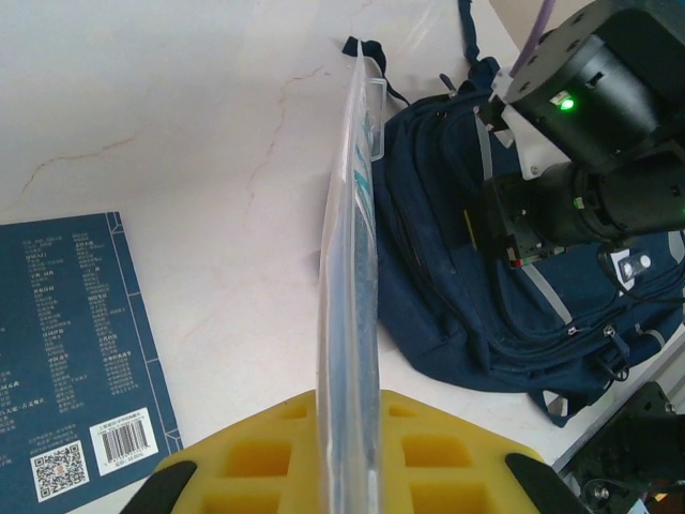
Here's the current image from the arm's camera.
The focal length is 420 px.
the spot at 239,227 camera distance:
359 mm
deeper of the spot at 340,41 and the spot at 209,192:
the spot at 340,41
Distance (the spot at 638,482, the spot at 625,241):
330 mm
further back: the spot at 137,497 or the spot at 625,241:
the spot at 625,241
3D dist the spot at 340,41 to the spot at 209,192:
276 mm
